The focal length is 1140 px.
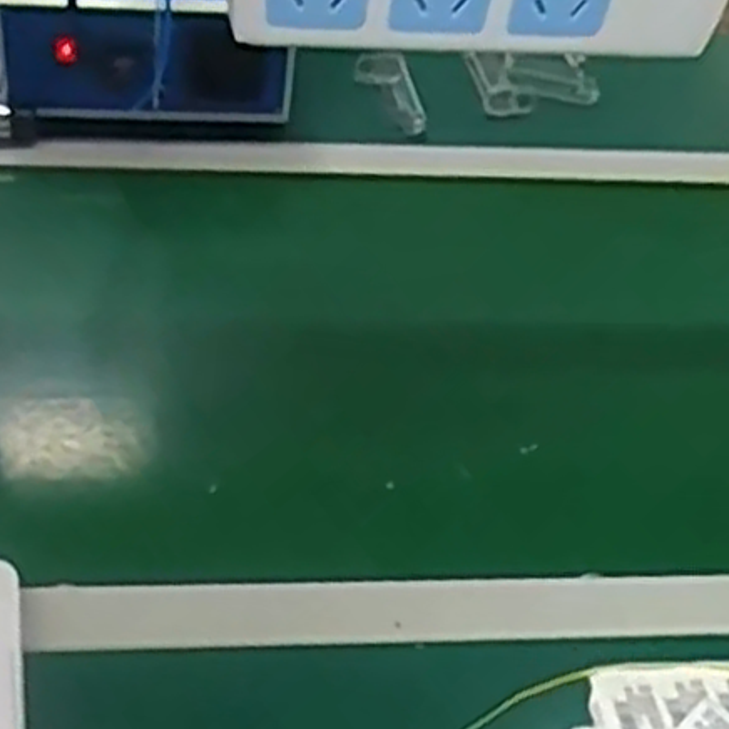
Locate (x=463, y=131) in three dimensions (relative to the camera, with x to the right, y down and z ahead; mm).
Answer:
(92, -218, 1074)

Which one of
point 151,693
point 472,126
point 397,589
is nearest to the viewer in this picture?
point 151,693

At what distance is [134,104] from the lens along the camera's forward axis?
0.946 meters

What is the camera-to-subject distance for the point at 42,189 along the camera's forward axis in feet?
3.067

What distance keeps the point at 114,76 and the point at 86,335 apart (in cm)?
24.4

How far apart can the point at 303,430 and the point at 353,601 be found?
5.27 inches

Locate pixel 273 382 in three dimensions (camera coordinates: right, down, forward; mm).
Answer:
(-63, 12, 782)

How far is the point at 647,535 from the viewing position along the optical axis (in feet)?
2.532

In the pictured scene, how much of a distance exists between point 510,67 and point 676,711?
0.665 m

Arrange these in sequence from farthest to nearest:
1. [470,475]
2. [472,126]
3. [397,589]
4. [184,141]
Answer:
[472,126] → [184,141] → [470,475] → [397,589]

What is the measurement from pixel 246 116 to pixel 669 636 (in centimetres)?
56.4

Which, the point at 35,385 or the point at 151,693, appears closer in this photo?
the point at 151,693

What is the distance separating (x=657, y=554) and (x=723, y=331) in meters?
0.237

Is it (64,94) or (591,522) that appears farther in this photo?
(64,94)

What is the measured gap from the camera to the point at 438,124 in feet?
3.500

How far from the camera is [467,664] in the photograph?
26.70 inches

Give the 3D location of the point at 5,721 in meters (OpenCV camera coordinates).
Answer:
(-0.182, 0.181, 0.569)

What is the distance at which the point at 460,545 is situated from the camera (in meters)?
0.763

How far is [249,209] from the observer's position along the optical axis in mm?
961

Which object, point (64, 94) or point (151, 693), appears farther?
point (64, 94)

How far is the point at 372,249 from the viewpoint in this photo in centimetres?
95.1

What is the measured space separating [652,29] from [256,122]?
2.112 feet

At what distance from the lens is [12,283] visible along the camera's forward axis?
0.879 metres
